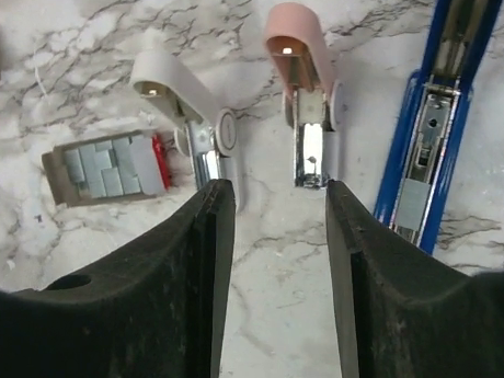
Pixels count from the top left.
1. how far is the hand from the staples seen at column 107, row 169 at the finger tips
I need it in inches. Digits only.
7.3
2. Distance from the jaw tips to the stapler seen at column 442, row 82 along the approach axis? I need it in inches. Digits only.
2.8
3. Where does the stapler seen at column 442, row 82 sit laterally compared with the fingertips? I need it in inches.
right 2.8
